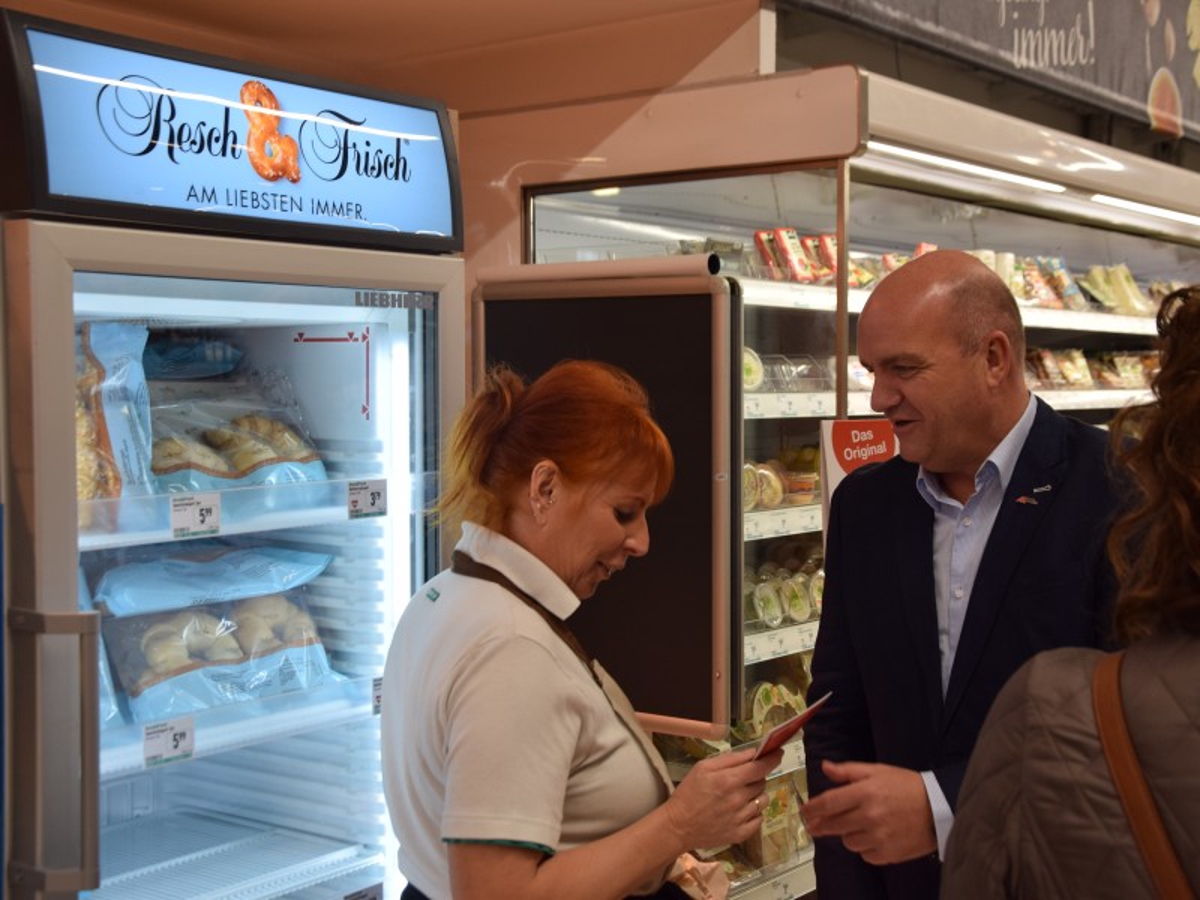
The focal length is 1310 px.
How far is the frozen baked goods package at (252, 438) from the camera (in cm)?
277.0
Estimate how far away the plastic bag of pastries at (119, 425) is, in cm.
243.6
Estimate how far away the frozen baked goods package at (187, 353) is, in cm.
279.3
